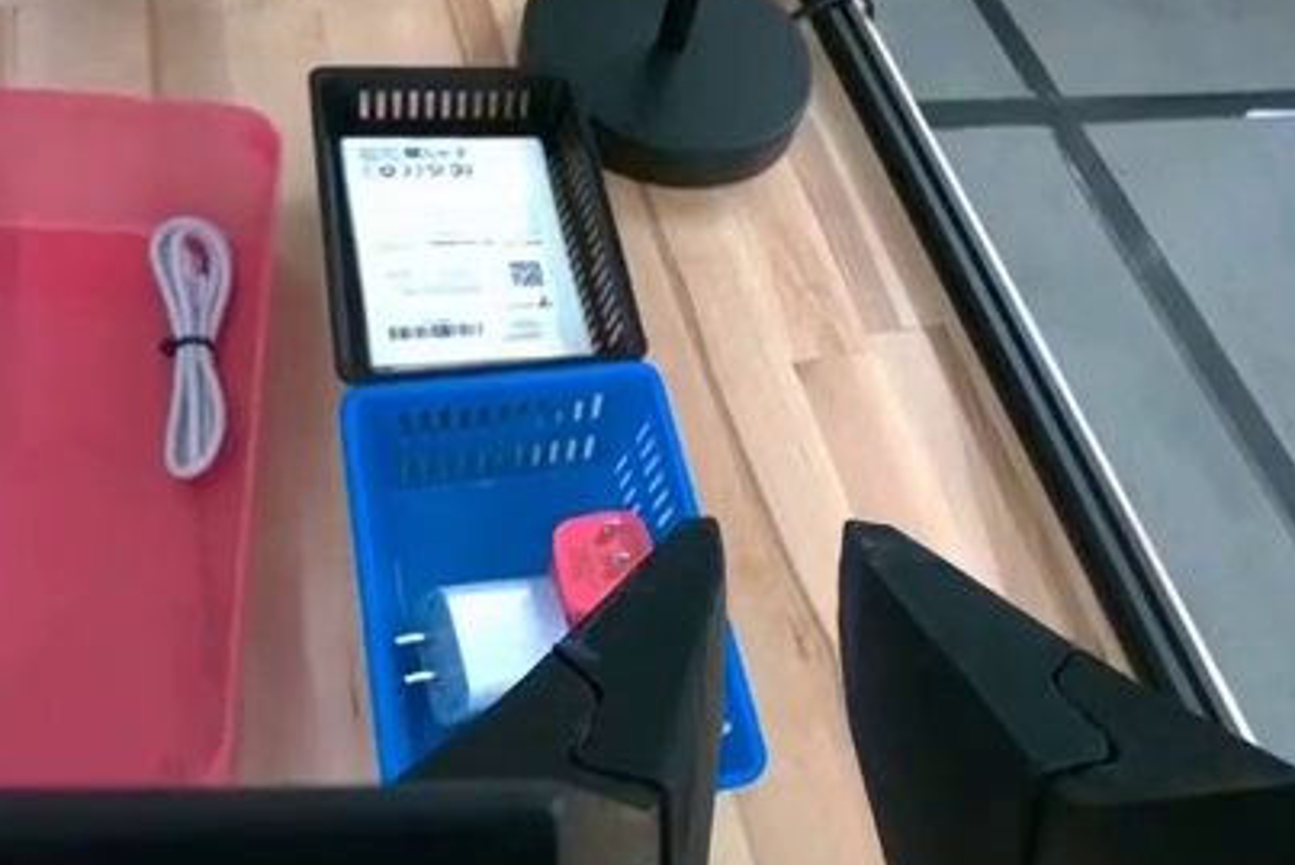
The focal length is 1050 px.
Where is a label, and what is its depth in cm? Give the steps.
Position in the image: (454, 197)
Edges: (359, 255), (561, 239)
Size in pixels = sqrt((561 - 359)^2 + (255 - 239)^2) = 203 px
Physical size ≈ 7.9 cm
Distance = focal length * physical size / size in pixels = 1050 * 7.9 / 203 = 40.9 cm
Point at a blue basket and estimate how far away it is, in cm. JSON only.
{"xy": [490, 455], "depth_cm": 39.6}
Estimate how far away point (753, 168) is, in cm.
52.4
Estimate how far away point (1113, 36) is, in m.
2.182
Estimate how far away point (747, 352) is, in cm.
47.3
